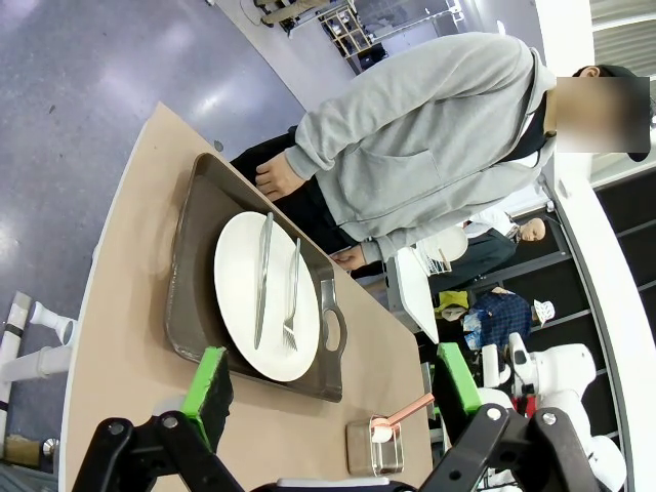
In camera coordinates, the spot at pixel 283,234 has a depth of 0.62 m.
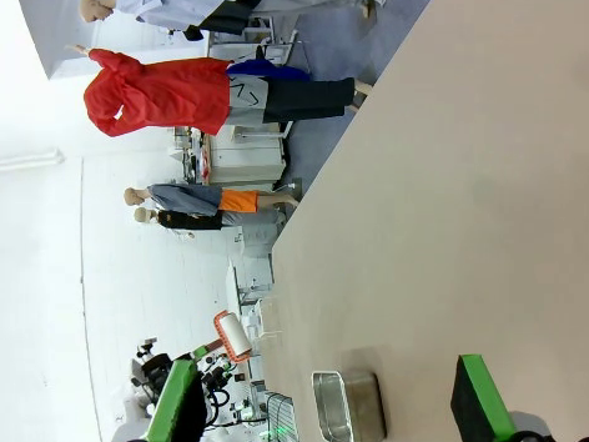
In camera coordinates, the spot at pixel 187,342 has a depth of 5.20 m.
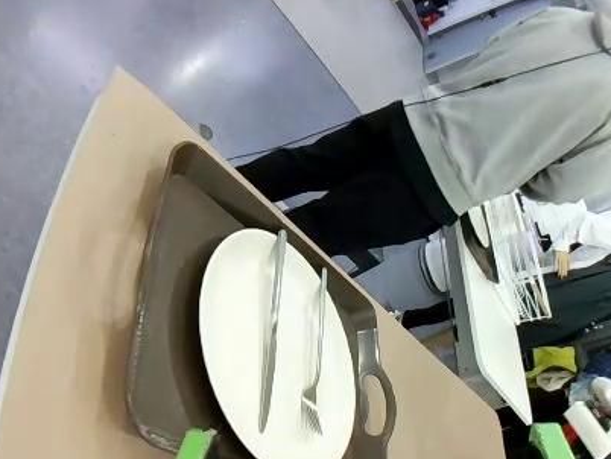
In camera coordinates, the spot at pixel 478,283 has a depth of 1.55 m.
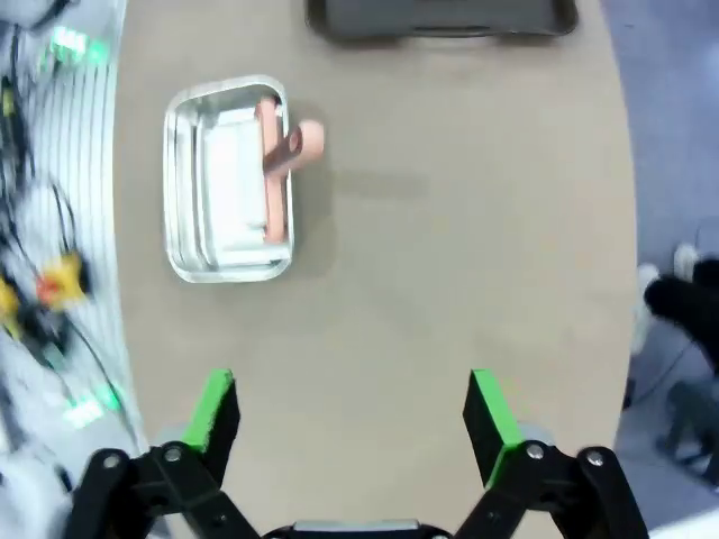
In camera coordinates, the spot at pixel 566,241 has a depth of 0.38 m.
